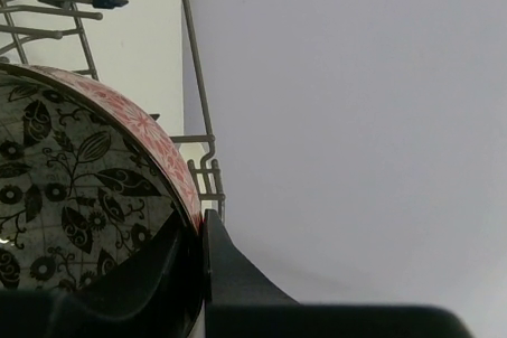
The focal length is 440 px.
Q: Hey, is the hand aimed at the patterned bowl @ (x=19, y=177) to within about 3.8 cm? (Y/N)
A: N
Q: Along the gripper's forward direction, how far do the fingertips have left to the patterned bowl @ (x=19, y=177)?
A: Something like 2.9 cm.
